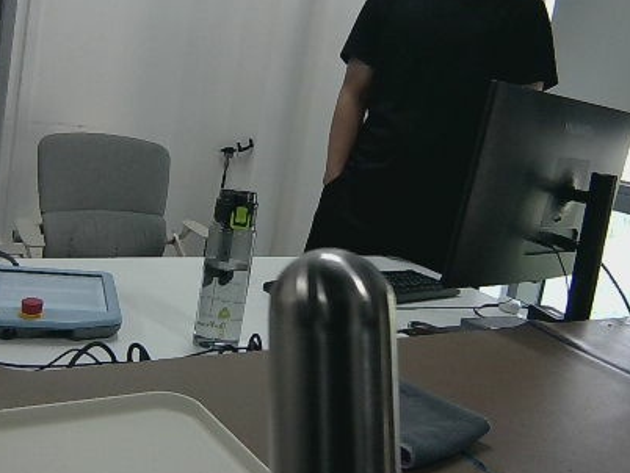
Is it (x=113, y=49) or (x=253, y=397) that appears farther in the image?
(x=113, y=49)

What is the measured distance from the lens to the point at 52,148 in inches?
86.78

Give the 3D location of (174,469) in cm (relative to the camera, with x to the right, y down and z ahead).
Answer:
(-10.5, 17.4, 55.5)

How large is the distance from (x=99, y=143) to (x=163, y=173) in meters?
0.245

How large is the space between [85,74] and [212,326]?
5.650ft

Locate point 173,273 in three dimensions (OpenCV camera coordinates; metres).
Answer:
(-0.276, 0.071, 1.415)

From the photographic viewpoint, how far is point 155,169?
2426 millimetres

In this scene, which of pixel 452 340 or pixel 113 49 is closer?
pixel 452 340

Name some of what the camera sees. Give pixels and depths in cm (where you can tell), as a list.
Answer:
- person [441, 107]
- monitor [538, 196]: 122.2 cm

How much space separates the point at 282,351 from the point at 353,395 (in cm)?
1.3

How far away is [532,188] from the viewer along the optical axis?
3.935ft

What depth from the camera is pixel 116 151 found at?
2334 mm

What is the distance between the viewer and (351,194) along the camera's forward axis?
74.85 inches

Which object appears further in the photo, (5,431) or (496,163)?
(496,163)

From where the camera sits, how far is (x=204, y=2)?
8.768ft

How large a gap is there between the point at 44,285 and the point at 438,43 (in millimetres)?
1082

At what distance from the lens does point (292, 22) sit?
2.616 m

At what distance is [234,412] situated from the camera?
2.168 feet
